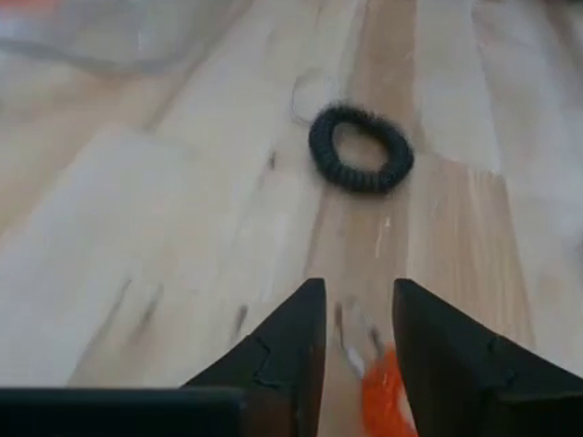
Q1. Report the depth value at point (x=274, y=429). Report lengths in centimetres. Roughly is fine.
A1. 5

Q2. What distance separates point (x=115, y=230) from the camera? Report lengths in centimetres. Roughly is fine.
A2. 15

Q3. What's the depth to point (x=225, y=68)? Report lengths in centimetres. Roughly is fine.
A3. 24

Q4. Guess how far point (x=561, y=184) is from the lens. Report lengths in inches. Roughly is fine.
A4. 8

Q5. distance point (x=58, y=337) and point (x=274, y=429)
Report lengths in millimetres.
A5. 102

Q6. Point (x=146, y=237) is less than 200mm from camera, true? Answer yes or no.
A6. yes

